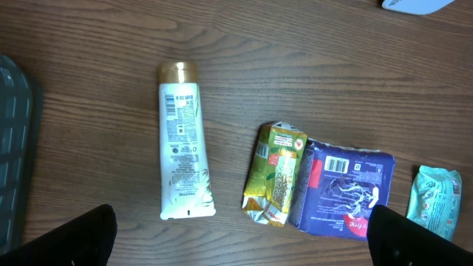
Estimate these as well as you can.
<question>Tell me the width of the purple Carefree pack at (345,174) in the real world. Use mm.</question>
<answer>about 130 millimetres</answer>
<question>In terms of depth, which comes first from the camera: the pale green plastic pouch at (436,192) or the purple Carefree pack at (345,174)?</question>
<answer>the purple Carefree pack</answer>
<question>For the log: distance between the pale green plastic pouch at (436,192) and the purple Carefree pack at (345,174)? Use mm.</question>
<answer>about 192 millimetres</answer>
